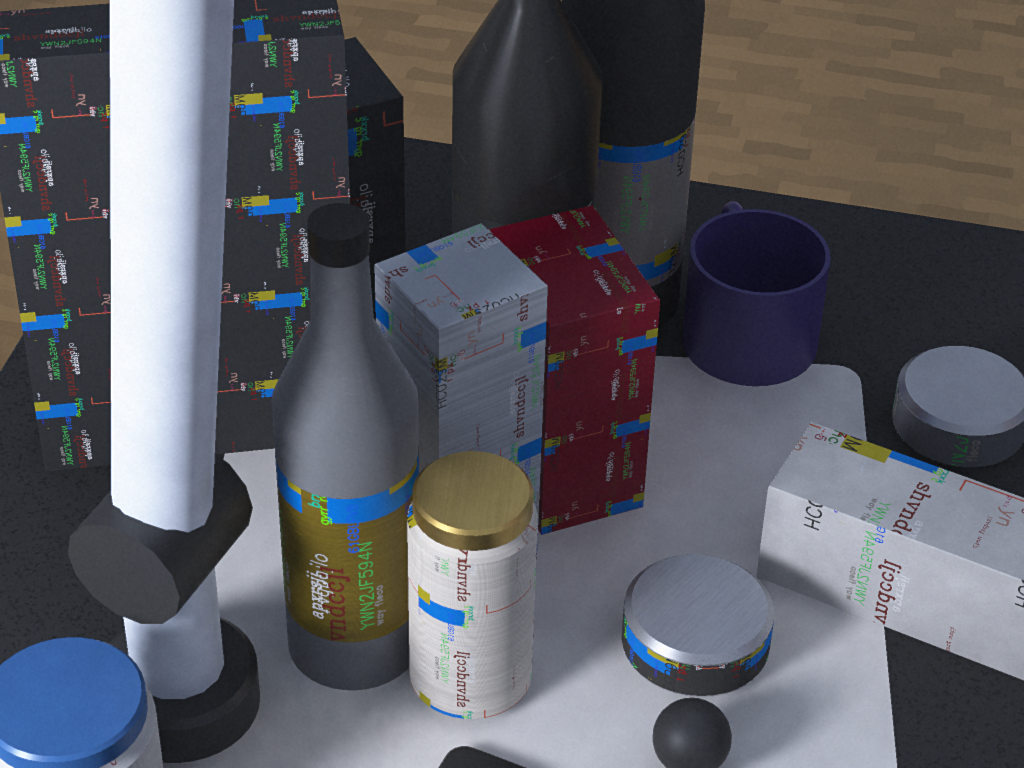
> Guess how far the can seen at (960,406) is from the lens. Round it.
5 ft
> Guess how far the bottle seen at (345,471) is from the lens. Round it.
4 ft
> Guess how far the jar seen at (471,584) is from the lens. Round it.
4 ft
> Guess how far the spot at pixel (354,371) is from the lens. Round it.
4 ft
